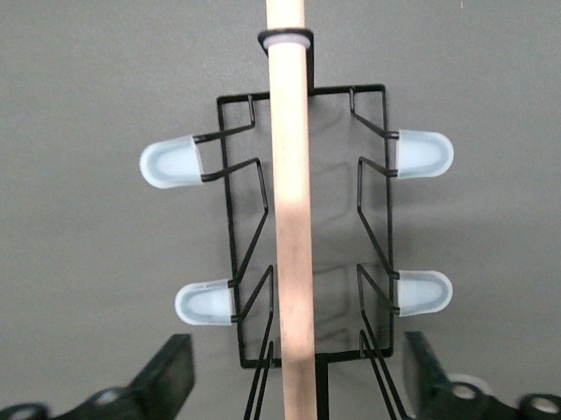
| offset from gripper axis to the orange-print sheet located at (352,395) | Orange-print sheet not visible |
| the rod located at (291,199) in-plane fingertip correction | Left 0.1 inches, up 2.7 inches |
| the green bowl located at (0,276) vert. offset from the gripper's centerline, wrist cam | No green bowl in view |
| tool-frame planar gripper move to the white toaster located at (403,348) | Not in frame |
